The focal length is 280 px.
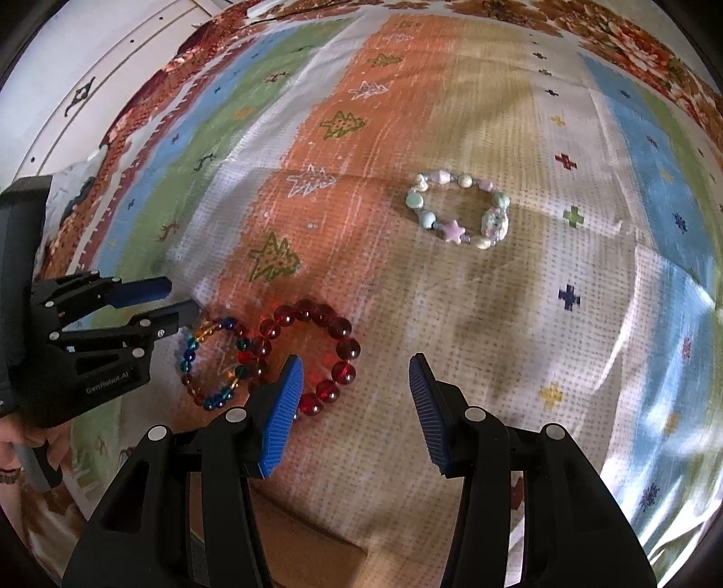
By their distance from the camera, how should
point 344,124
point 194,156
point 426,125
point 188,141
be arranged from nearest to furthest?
point 426,125, point 344,124, point 194,156, point 188,141

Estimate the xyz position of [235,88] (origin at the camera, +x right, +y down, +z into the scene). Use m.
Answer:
(-0.183, -0.303, 0.290)

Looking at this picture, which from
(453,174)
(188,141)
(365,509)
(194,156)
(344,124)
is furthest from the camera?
(188,141)

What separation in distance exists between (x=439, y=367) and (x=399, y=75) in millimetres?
279

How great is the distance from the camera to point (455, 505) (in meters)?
0.112

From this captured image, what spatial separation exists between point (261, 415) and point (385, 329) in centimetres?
8.9

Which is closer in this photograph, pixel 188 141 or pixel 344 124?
pixel 344 124

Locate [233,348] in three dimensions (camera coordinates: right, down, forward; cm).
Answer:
(-8.4, 3.4, 17.0)

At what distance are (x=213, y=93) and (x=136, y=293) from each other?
360 mm

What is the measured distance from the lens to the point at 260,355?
161mm

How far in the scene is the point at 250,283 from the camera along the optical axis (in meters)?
0.180

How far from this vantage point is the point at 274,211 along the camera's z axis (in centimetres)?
19.5

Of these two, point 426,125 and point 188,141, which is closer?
point 426,125

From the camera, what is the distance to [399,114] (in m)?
0.200

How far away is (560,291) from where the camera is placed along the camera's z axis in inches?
5.19

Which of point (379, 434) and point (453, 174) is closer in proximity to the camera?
point (379, 434)

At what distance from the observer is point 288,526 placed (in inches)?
4.65

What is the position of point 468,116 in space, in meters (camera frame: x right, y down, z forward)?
(0.090, -0.150, 0.184)

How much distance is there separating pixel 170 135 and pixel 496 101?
0.436 metres

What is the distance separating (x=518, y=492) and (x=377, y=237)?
0.571 ft

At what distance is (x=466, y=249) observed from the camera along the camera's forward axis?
15.4cm

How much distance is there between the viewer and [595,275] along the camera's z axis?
127 mm

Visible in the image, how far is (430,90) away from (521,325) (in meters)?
0.223
